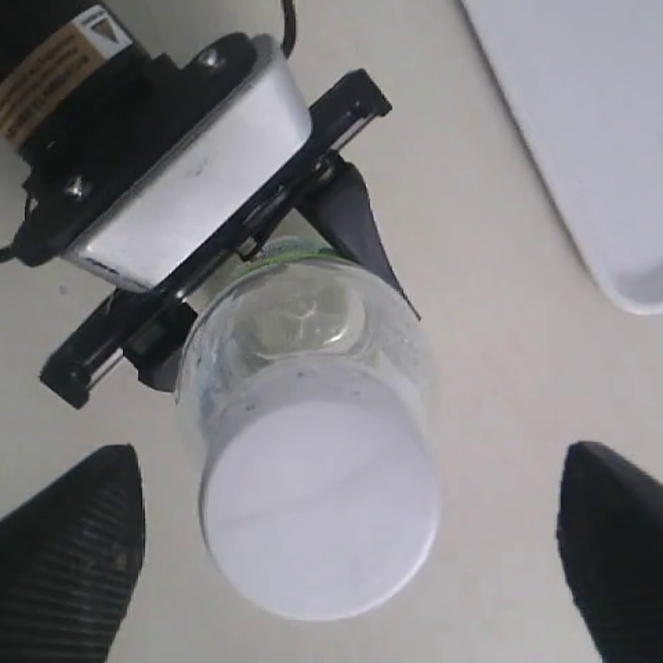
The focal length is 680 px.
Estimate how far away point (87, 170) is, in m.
0.18
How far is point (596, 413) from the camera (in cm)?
37.7
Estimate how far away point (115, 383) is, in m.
0.34
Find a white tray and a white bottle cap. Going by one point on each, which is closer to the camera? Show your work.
White tray: at (649, 107), depth: about 37.9 cm
White bottle cap: at (322, 496), depth: about 11.9 cm
Comparison: 11.9 < 37.9
Closer to the camera: white bottle cap
